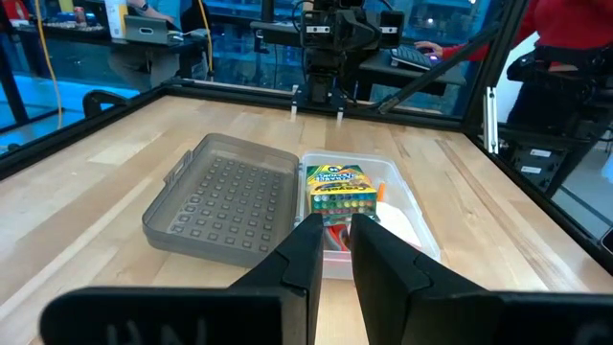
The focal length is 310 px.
1. Is the yellow-green crayon box @ 339,186 sitting left or right of the fingertips?
right
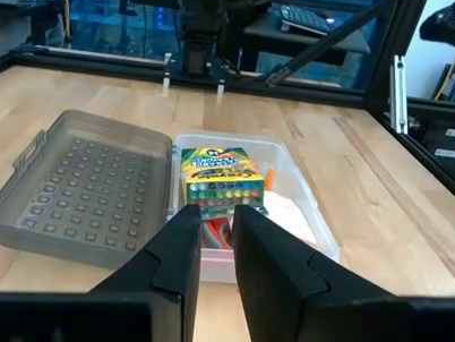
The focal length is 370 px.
2. Is the yellow-green crayon box @ 222,179 sitting left or right of the fingertips?
right
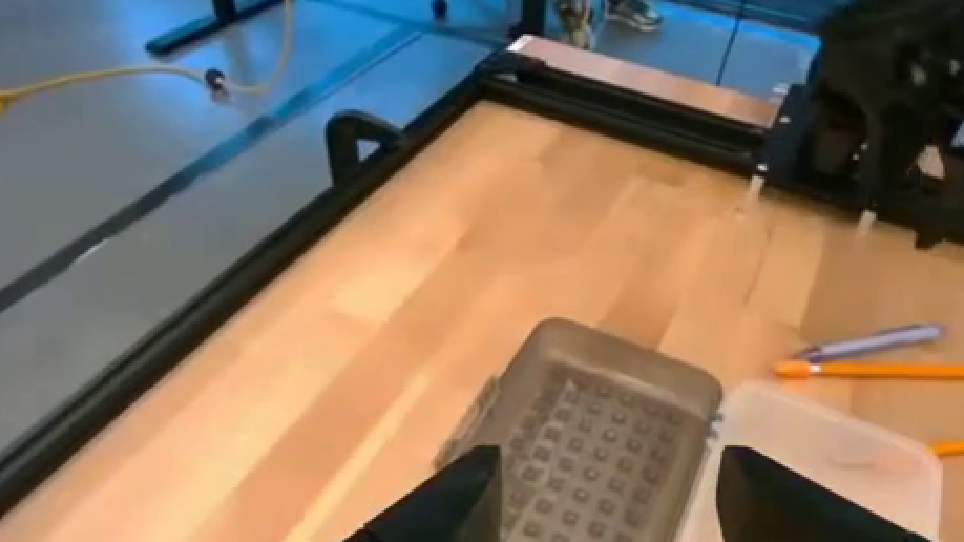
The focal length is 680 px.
3. Is the orange pencil @ 794,370 sitting left or right of the fingertips?
right
